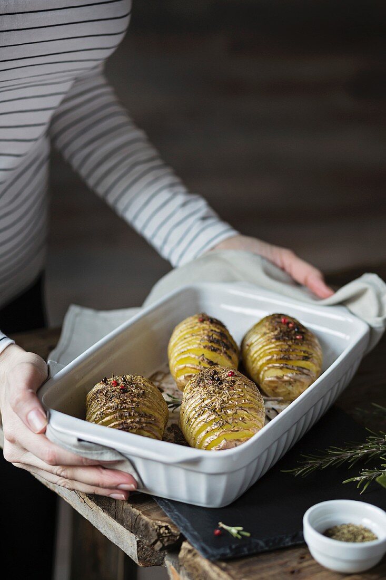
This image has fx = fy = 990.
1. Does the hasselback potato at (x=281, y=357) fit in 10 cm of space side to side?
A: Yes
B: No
A
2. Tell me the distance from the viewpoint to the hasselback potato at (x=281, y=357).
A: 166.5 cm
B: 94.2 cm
B
